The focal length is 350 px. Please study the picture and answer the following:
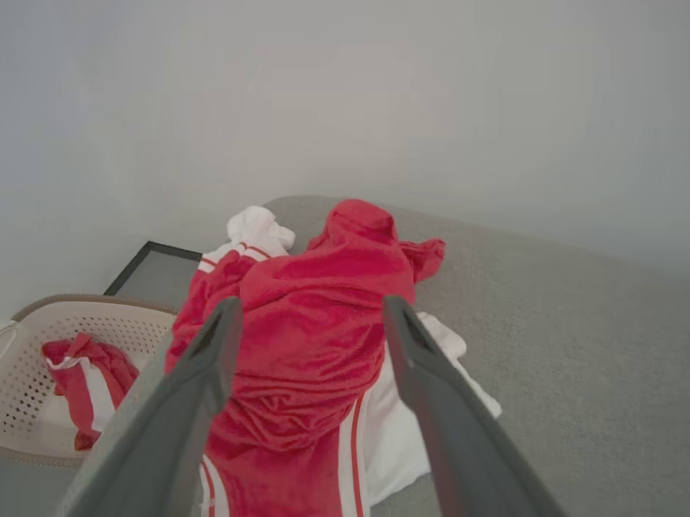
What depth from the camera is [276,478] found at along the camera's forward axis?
0.726 feet

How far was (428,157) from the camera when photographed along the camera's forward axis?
48.3 centimetres

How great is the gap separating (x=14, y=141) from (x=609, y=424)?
719 millimetres

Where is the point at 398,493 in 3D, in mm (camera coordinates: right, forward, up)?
(34, 229, -149)

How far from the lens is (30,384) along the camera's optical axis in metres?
0.538

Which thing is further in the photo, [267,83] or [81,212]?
[81,212]

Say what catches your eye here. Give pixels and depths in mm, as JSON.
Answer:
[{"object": "beige perforated basket", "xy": [2, 352], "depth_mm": 496}, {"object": "garment", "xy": [311, 345], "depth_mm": 228}, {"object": "smaller red-and-white cloth", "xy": [89, 385], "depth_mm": 540}]

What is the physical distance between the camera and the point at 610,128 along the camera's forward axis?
16.31 inches

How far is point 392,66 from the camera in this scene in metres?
0.405

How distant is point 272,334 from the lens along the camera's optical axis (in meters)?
0.228

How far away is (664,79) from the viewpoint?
1.211ft

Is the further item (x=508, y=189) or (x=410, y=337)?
(x=508, y=189)

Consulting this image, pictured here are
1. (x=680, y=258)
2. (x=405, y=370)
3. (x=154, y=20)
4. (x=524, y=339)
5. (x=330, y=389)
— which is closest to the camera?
(x=405, y=370)

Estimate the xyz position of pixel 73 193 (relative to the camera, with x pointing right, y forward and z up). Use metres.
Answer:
(-0.461, 0.557, 0.111)

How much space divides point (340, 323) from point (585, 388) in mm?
198

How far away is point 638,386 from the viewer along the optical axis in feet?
0.923

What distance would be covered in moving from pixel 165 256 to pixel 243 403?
70.4cm

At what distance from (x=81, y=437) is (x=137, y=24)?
60.9 centimetres
